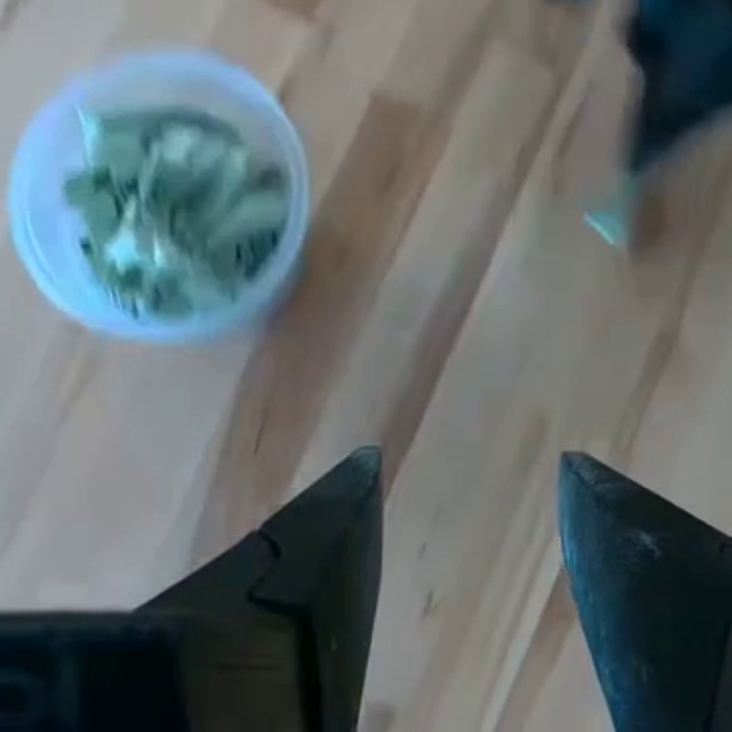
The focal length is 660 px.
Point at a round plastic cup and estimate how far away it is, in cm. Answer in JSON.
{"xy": [167, 80], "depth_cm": 24.1}
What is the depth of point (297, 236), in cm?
25.3
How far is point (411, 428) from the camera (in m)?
0.316
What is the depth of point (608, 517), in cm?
8.2
